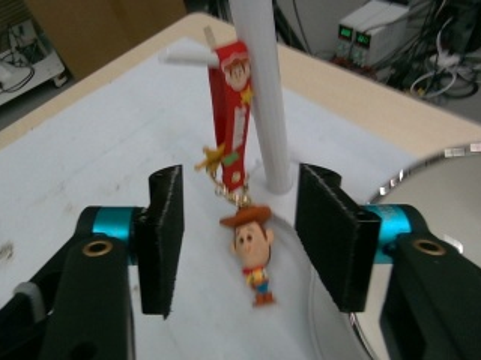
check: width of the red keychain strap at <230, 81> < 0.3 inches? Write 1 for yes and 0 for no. 0
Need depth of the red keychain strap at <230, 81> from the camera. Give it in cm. 17.3 centimeters
